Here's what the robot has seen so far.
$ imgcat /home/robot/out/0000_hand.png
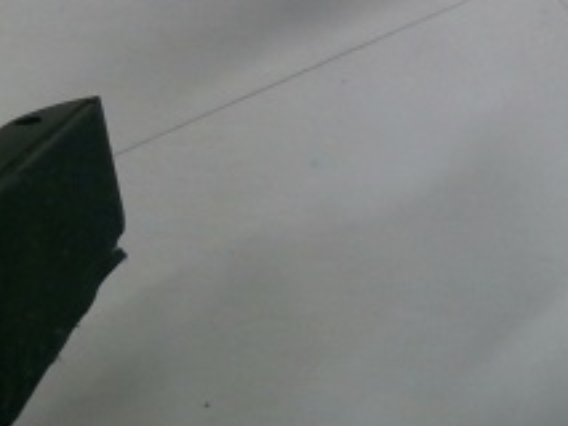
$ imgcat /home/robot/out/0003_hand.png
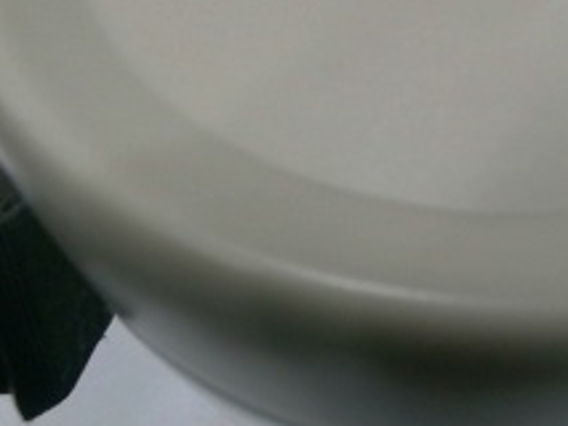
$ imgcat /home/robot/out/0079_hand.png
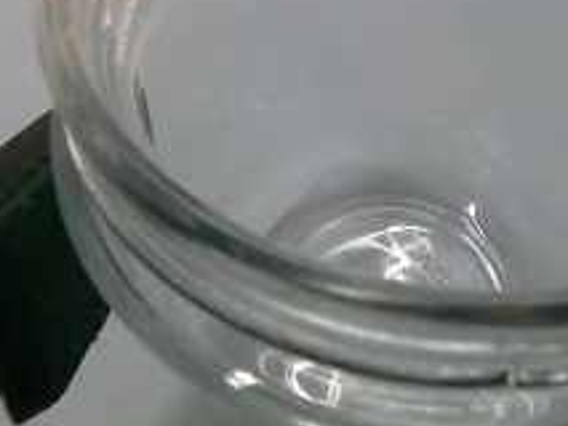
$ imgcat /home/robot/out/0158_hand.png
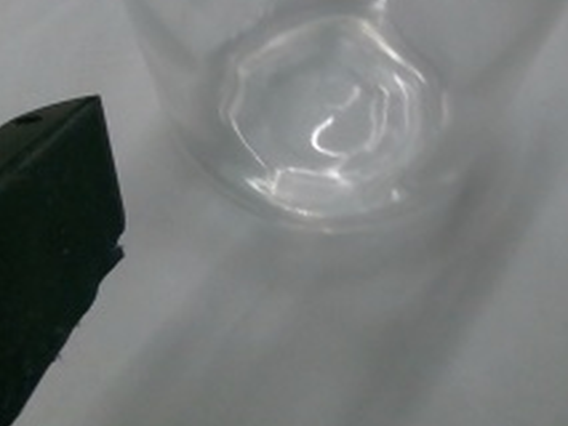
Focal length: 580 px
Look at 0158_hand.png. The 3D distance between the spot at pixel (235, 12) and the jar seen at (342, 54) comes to 3.4 centimeters.
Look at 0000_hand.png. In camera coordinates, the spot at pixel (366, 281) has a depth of 13.2 centimeters.
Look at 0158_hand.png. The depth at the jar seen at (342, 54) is 16.7 centimeters.
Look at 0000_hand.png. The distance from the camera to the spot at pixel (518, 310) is 13.0 centimeters.
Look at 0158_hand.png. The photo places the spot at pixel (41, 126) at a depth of 7.9 centimeters.
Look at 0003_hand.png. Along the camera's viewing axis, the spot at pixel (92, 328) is 9.1 centimeters out.
